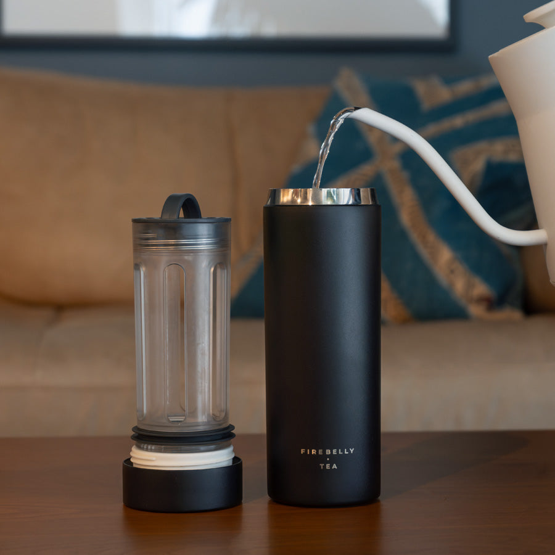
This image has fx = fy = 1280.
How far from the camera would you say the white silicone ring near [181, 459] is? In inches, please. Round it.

31

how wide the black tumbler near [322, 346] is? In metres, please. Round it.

0.07

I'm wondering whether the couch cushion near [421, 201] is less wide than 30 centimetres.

no

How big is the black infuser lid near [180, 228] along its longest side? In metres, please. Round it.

0.06

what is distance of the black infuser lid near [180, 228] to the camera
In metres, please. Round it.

0.79

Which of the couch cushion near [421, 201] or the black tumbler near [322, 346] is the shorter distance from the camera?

black tumbler

